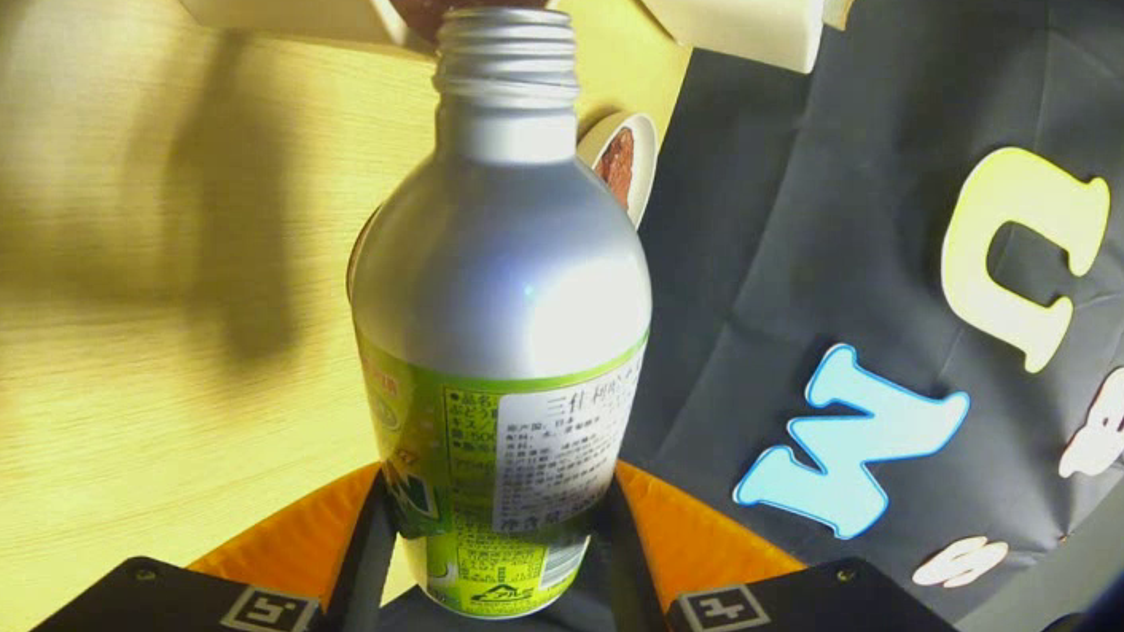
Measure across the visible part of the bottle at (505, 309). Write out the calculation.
Physical span ≈ 5.4 cm
Opposite edges: (357, 335), (646, 285)
Apparent span = √((646 − 357)² + (335 − 285)²) = 293 px
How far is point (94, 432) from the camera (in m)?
0.186
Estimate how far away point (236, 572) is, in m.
0.078
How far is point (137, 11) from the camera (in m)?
0.142
